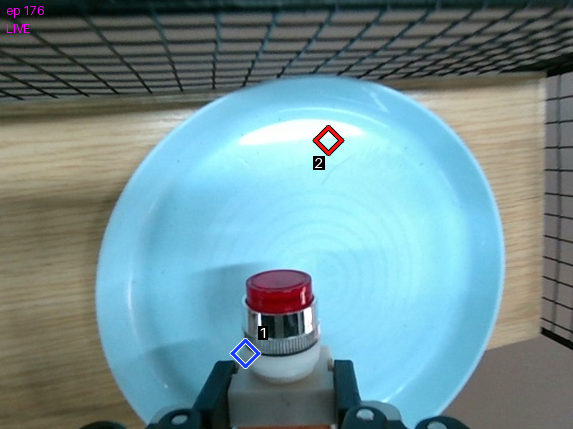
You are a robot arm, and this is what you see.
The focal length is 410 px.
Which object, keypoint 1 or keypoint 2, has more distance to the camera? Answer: keypoint 2
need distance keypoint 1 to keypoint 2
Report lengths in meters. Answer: 0.100 m
